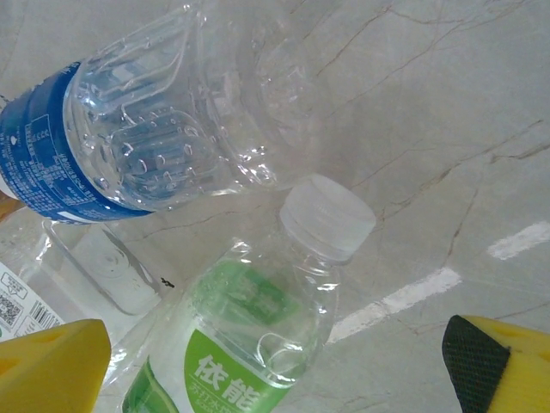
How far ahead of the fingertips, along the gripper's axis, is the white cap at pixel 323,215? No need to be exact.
0.03 meters
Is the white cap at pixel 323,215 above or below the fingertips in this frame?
above
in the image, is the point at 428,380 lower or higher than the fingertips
lower
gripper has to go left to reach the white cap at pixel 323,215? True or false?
false
